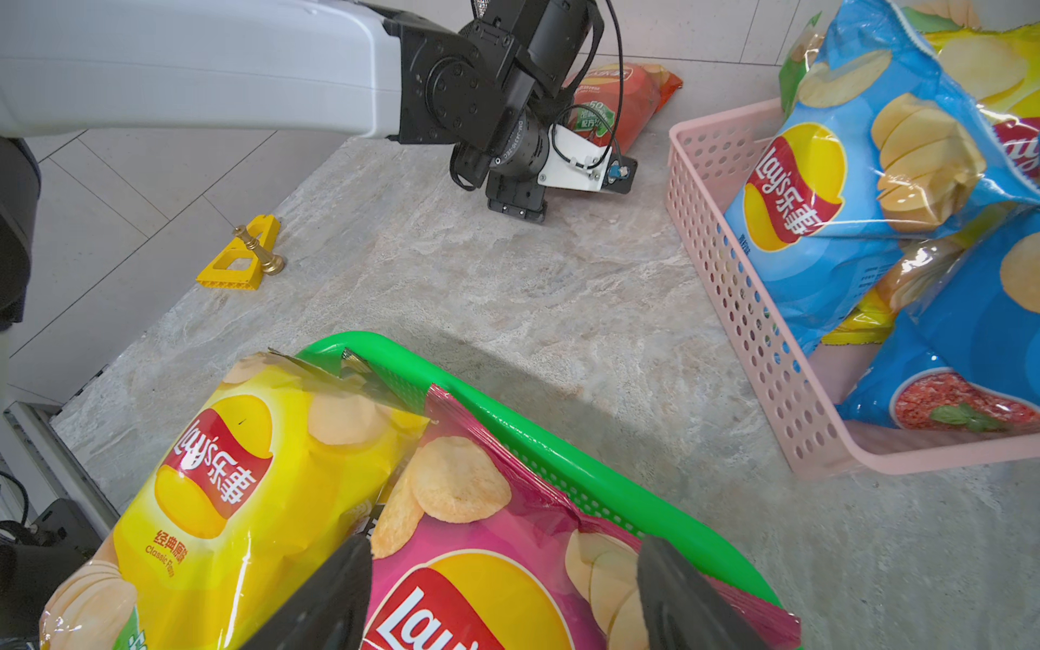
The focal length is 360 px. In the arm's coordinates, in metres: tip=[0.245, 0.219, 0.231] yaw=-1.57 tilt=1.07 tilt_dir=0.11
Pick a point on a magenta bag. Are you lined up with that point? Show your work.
Magenta bag: pixel (479, 609)
Going straight down, the gripper lands at: (543, 575)
Error right in the image ~ -0.029 m
Error up in the image ~ -0.012 m
Image right, in the arm's axes = (cos(yaw), sin(yaw)) = (cos(-1.57), sin(-1.57)) = (0.001, -1.000)
Image up, in the arm's axes = (-sin(yaw), cos(yaw)) = (1.000, 0.001)
Move = error right * image right + error up * image up = -0.029 * (0.001, -1.000) + (-0.012) * (1.000, 0.001) = (-0.012, 0.029) m
Target = tip + move = (0.245, 0.219) + (-0.012, 0.029) = (0.233, 0.248) m
Distance to move = sqrt((-0.012)**2 + 0.029**2) = 0.031 m
Lined up (within 0.02 m)? 0.031 >= 0.02, so no
